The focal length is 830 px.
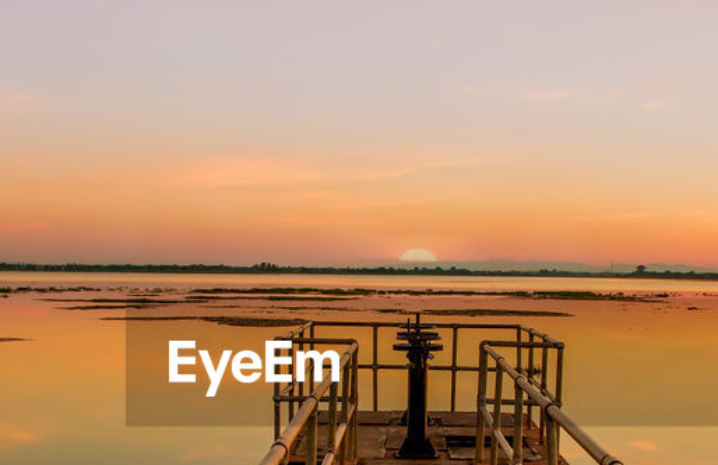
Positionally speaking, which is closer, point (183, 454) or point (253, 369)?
point (183, 454)

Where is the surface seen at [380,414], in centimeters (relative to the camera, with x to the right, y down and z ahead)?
(32, 262, 1163)

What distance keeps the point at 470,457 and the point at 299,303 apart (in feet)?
166

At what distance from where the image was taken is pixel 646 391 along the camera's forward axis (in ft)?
68.6

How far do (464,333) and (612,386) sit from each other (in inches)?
573

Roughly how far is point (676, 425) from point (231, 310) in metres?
36.3

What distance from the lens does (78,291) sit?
264 ft

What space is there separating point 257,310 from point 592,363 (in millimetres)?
27563

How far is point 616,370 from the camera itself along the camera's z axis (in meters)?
24.8

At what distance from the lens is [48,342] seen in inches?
1187

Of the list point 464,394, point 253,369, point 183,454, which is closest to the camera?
point 183,454

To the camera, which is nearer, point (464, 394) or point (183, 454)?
point (183, 454)

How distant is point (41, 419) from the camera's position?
54.6ft

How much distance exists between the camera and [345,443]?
832 cm

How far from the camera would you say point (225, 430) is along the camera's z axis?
16.4 metres

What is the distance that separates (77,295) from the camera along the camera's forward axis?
70574 mm

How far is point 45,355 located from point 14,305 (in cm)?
2994

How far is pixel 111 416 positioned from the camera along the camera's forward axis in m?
17.1

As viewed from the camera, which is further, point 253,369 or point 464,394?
point 253,369

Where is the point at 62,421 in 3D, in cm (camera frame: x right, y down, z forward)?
(-593, 384, 1654)

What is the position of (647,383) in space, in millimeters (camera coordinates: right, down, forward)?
(7973, 4198, 22247)

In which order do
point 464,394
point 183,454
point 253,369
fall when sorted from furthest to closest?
point 253,369, point 464,394, point 183,454

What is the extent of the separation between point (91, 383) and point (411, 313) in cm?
2535
